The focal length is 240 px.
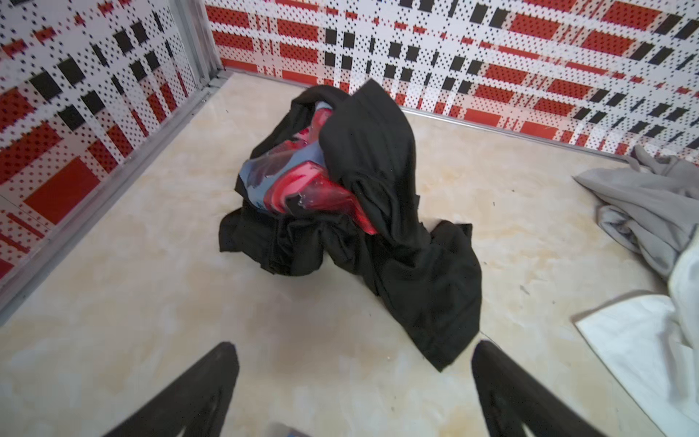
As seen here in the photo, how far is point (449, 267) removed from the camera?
9.05 inches

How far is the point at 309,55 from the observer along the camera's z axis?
441 millimetres

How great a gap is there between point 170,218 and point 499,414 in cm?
30.6

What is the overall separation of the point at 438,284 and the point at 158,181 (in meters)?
0.324

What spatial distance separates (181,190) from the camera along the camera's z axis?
27.9cm

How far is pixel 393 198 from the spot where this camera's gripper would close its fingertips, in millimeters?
112

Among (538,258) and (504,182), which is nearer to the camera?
(538,258)

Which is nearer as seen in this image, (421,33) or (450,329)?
(450,329)

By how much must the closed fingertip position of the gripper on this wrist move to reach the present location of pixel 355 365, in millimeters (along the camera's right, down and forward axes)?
(2, 66, 111)

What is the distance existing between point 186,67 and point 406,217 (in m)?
0.483

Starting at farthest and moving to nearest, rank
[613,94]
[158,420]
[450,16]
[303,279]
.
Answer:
1. [613,94]
2. [450,16]
3. [303,279]
4. [158,420]

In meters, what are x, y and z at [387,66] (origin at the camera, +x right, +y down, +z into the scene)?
(0.061, -0.251, 0.441)

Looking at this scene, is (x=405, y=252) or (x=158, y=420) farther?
(x=405, y=252)

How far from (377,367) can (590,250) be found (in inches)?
12.16

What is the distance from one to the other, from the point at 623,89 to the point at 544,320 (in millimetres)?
429

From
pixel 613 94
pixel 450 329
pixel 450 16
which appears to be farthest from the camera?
pixel 613 94

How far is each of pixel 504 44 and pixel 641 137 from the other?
340mm

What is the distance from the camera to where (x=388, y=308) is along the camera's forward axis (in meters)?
0.225

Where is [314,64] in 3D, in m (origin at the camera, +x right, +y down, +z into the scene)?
(-0.073, -0.261, 0.452)

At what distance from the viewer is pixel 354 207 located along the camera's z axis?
0.207m

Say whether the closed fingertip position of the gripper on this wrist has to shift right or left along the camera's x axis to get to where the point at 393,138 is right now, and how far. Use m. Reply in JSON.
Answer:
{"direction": "right", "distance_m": 0.027}

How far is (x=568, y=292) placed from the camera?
0.892 feet

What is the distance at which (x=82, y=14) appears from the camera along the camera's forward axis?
0.892ft

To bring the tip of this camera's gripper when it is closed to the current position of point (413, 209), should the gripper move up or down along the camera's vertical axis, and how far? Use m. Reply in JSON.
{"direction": "up", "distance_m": 0.056}

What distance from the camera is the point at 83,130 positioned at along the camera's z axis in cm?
29.6

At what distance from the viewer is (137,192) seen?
26.9 cm

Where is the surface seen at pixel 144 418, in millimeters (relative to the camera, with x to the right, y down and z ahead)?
(-52, 47, 61)
